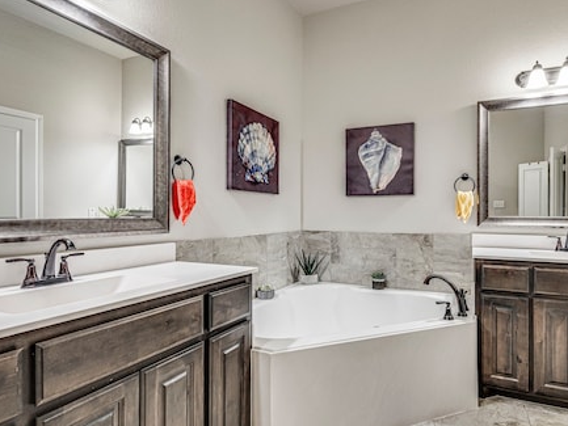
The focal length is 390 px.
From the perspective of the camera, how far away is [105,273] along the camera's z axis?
1810 millimetres

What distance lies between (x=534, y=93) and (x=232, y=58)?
213 cm

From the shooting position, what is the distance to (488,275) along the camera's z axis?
2.33 metres

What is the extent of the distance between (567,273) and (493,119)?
49.8 inches

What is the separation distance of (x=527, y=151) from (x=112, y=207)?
8.90 ft

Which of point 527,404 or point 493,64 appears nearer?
point 527,404

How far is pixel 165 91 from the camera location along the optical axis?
215 centimetres

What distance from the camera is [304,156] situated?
3.56m

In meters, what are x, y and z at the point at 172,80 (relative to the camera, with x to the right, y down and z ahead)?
(-0.59, -0.71, 2.24)

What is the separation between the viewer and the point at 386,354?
6.67ft

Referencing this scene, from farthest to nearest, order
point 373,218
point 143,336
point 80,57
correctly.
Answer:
point 373,218 → point 80,57 → point 143,336

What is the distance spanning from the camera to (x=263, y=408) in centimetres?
184

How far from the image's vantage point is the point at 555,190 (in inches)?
102

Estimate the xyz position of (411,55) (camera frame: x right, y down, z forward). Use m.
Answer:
(1.04, -1.27, 3.13)

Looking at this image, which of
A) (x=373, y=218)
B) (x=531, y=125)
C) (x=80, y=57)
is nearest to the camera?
(x=80, y=57)

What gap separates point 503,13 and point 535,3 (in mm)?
217

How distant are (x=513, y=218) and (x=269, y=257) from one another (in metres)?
1.85

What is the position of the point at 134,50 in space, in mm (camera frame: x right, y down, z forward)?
(-704, -777, 2022)

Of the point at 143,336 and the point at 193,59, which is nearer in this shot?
the point at 143,336

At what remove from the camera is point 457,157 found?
292 cm

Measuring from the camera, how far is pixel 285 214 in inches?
129

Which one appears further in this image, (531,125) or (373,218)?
(373,218)

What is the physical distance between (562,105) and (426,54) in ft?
3.53
